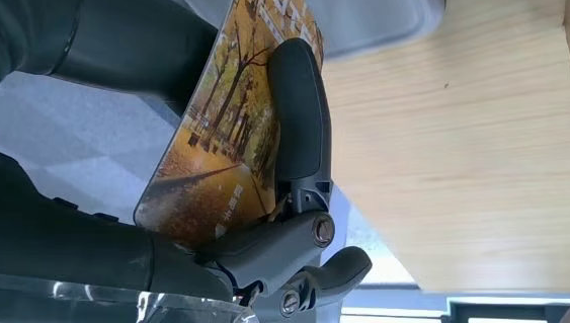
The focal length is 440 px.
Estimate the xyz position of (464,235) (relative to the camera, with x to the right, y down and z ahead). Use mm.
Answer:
(163, 67, 395)

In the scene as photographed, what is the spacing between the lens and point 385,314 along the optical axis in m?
3.677

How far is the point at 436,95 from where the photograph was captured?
0.237 m

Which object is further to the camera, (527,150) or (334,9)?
(527,150)

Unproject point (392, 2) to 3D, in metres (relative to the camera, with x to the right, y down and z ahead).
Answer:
(0.038, -0.056, 0.151)

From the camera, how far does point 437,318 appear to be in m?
3.555

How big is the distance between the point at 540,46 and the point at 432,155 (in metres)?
0.105

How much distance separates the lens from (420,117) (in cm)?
25.7

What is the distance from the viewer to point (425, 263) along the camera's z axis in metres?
0.470

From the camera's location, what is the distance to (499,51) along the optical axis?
0.670 ft

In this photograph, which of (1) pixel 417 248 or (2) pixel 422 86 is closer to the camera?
(2) pixel 422 86

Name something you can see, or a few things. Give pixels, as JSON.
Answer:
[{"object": "card", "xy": [230, 109]}]

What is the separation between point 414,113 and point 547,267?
298mm

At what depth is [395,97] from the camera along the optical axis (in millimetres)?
243

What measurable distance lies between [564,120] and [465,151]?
58mm

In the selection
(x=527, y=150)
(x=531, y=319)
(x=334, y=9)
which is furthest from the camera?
(x=531, y=319)

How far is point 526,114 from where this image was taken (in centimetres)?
24.1

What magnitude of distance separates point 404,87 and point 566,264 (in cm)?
31.8
